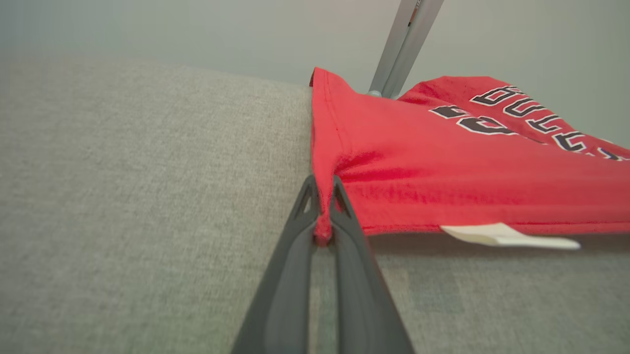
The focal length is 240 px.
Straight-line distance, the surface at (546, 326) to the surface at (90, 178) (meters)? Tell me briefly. The surface at (546, 326) and the surface at (90, 178) are 0.243 meters apart.
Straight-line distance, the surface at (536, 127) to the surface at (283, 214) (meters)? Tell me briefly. The surface at (536, 127) and the surface at (283, 214) are 0.233 meters apart.
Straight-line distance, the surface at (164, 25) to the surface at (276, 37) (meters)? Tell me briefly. The surface at (164, 25) and the surface at (276, 37) are 0.205 meters apart.
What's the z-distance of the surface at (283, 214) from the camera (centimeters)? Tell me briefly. The z-distance from the camera to the surface at (283, 214) is 12.8 centimeters.
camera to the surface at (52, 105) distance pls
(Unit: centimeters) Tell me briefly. The surface at (52, 105) lies at roughly 15.9 centimeters from the camera.
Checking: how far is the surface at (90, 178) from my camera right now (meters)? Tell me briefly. From where the picture was taken, the surface at (90, 178) is about 0.122 meters away.
